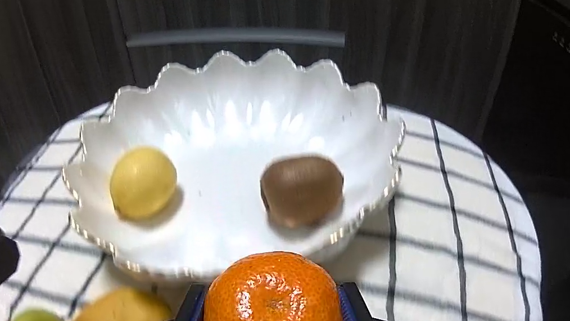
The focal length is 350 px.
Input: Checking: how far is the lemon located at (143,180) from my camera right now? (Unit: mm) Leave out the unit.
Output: 262
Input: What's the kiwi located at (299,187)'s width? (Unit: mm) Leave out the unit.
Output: 62
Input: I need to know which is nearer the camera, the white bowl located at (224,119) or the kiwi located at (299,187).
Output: kiwi
